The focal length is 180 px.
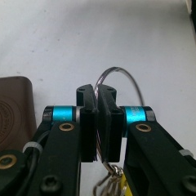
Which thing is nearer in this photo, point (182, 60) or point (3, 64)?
point (3, 64)

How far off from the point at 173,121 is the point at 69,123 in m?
0.143

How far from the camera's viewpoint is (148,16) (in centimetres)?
30.7

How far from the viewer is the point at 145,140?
70 mm

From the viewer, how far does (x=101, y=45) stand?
0.254 metres

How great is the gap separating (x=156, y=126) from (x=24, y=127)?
0.107 m

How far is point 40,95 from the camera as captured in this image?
0.194 metres

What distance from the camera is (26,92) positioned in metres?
0.167

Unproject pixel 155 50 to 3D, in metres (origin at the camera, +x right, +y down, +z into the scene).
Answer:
(0.079, -0.065, 0.255)

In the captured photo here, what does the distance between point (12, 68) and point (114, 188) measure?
17.9cm

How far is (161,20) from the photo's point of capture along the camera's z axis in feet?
0.994

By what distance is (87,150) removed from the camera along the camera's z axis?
8.8cm

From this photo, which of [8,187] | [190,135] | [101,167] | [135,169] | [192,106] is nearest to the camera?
[8,187]

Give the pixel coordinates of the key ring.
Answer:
(122, 77)

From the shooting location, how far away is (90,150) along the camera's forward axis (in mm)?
88

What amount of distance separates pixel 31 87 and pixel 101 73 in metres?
0.088

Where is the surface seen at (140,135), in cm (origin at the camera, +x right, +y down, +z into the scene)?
(1.6, 1.5, 7.2)

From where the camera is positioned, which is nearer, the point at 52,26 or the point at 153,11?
the point at 52,26
